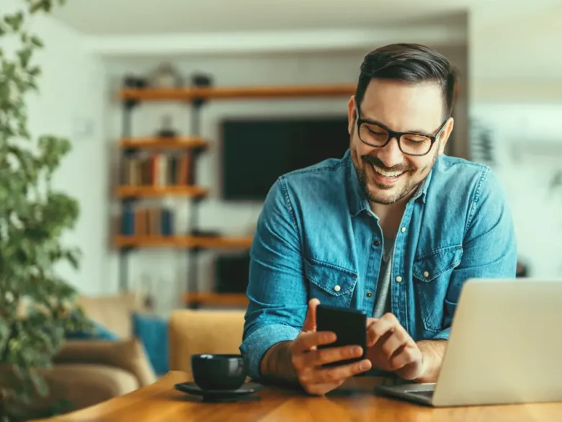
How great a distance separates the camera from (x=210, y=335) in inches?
81.8

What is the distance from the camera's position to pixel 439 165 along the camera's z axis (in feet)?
5.51

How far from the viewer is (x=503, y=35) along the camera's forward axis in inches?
215

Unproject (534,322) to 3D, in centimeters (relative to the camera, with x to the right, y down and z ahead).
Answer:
(33, 15, 108)

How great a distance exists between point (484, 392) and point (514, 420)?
9cm

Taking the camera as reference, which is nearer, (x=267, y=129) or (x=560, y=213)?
(x=560, y=213)

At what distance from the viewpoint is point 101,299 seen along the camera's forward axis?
498 centimetres

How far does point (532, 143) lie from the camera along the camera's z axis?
213 inches

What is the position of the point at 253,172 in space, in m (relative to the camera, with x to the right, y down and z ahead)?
(-0.21, -0.30, 6.38)

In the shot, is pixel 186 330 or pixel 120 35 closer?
pixel 186 330

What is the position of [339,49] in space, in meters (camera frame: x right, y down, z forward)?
(0.43, -1.20, 6.08)

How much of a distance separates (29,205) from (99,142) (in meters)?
3.54

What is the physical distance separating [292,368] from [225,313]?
1027 mm

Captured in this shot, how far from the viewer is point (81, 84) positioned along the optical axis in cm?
618

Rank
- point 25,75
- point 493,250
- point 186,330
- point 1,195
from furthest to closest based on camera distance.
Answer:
point 25,75 → point 1,195 → point 186,330 → point 493,250

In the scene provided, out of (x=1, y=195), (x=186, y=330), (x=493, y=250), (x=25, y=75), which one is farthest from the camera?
(x=25, y=75)

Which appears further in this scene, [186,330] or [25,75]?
[25,75]

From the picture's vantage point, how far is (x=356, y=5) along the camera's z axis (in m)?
5.37

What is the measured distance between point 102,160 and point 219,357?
5.62 meters

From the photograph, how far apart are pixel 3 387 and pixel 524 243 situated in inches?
137

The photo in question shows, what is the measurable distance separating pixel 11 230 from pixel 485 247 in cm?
204

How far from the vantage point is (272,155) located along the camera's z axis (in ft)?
20.8

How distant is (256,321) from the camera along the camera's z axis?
149cm
